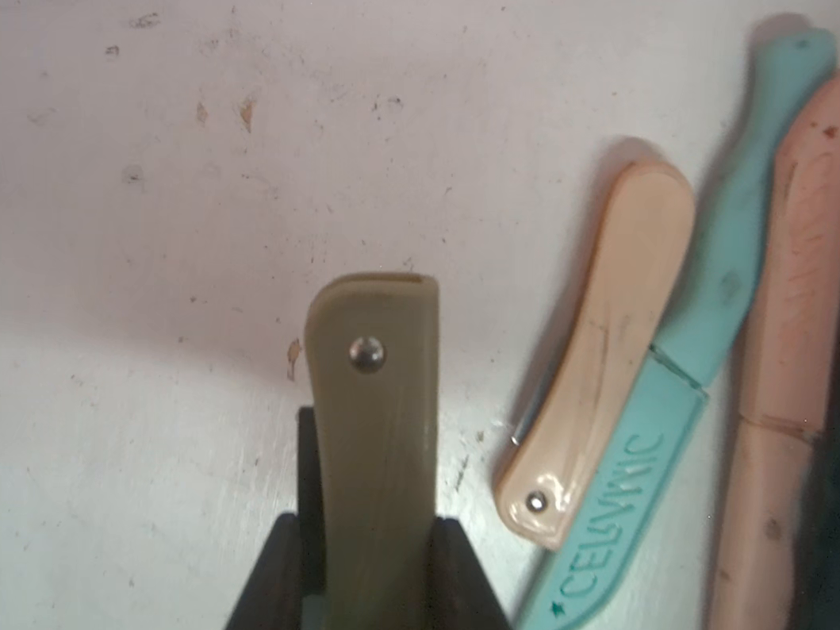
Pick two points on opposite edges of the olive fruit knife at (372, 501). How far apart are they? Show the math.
Physical size: about 1.8 cm
Opposite edges: (322, 501), (435, 501)
Size in the image = 435 - 322 = 113 px
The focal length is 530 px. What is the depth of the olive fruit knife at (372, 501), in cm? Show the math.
Depth = focal length * physical size / size in the image = 530 * 1.8 / 113 = 8.4 cm
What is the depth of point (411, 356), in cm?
8.2
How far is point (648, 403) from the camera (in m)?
0.138
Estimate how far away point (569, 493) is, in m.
0.142
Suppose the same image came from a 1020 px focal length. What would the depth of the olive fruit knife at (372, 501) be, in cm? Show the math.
Depth = focal length * physical size / size in the image = 1020 * 1.8 / 113 = 16.2 cm
